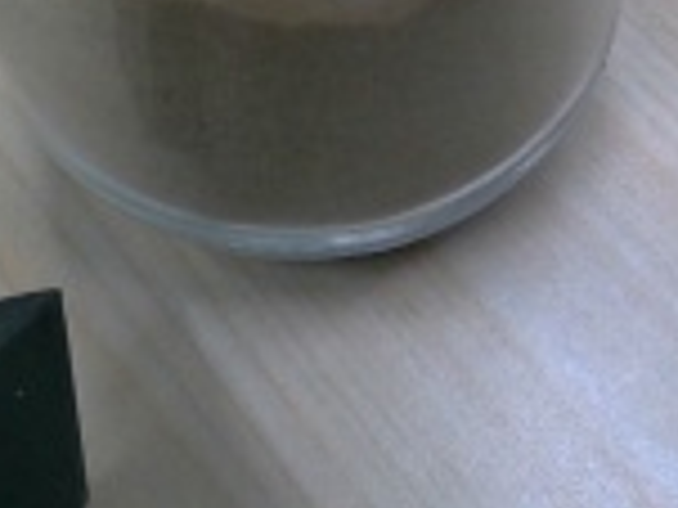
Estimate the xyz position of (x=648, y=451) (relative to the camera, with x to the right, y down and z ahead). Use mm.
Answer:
(37, 24, 113)

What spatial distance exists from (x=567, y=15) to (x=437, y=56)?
0.82 inches

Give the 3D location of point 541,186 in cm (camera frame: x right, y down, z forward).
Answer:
(2.8, -0.9, 13.3)

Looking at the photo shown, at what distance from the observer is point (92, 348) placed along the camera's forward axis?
0.127 metres

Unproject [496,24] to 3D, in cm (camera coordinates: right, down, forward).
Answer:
(1.7, -2.5, 10.4)

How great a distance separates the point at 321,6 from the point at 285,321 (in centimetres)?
4.6

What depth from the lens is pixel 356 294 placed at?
0.417 ft

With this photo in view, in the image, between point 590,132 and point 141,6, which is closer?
point 141,6

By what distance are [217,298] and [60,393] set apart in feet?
0.137

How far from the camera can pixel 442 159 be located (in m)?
0.116

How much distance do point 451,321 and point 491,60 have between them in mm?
34

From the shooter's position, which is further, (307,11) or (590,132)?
(590,132)

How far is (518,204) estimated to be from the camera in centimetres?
13.2

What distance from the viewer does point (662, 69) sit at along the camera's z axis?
14.1cm

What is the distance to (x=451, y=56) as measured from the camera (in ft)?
0.343

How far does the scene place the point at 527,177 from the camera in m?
0.134

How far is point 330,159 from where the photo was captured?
0.112m

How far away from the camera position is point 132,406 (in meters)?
0.122
